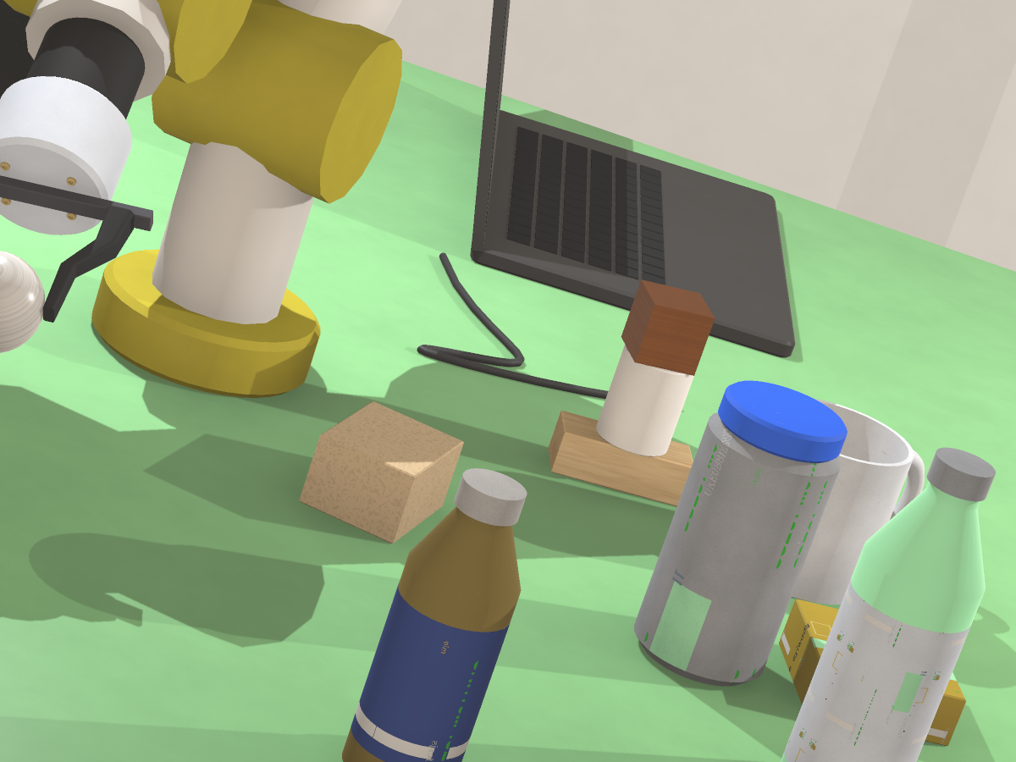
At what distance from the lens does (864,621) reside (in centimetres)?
164.1

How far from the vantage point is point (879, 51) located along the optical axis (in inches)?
206.24

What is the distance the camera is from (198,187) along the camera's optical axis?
75.42 inches

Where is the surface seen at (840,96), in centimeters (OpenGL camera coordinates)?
(51.0, 43.7, -527.7)

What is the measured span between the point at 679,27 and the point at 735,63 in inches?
4.13

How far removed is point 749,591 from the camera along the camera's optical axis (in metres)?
1.75

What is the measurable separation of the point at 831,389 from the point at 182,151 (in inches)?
18.07

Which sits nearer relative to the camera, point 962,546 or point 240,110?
point 962,546

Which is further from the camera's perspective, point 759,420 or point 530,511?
point 530,511

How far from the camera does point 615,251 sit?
2.34m

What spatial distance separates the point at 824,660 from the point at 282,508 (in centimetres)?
31.6

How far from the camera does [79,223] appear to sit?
5.666 feet

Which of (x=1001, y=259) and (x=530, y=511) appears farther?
(x=1001, y=259)

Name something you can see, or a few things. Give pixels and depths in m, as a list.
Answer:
- jar [741,533]: 1.738 m

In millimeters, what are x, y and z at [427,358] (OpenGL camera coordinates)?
(-49, 14, -2081)

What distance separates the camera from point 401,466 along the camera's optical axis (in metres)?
1.81

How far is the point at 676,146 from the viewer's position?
5.40 metres

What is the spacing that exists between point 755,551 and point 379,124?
365 millimetres
